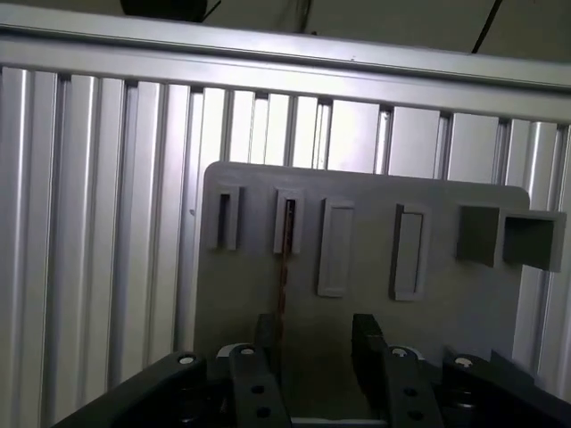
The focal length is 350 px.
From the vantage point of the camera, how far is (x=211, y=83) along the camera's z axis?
0.701 feet

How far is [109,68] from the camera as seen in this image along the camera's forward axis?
0.210 metres

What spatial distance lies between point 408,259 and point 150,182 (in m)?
0.164

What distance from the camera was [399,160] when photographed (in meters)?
0.223

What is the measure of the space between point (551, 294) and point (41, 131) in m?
0.343

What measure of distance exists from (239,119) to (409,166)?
110mm

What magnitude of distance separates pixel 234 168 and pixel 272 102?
4.8cm

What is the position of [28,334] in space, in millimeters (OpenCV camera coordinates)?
(-160, 73, 216)

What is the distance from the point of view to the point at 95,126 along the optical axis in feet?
0.696

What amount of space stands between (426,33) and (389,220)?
1.015m

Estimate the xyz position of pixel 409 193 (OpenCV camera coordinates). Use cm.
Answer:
(7.6, -1.5, 21.6)

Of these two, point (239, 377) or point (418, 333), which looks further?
point (418, 333)

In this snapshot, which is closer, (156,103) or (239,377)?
(239,377)

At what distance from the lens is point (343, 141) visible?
220mm

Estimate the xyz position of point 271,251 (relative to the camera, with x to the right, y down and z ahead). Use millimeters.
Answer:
(-9, 21, 213)

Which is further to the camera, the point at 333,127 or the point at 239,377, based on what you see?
the point at 333,127

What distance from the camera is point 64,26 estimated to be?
20.6cm

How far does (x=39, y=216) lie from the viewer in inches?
8.38

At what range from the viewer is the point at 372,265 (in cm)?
21.8

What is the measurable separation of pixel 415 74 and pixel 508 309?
163 mm

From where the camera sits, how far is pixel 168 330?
22.1 cm
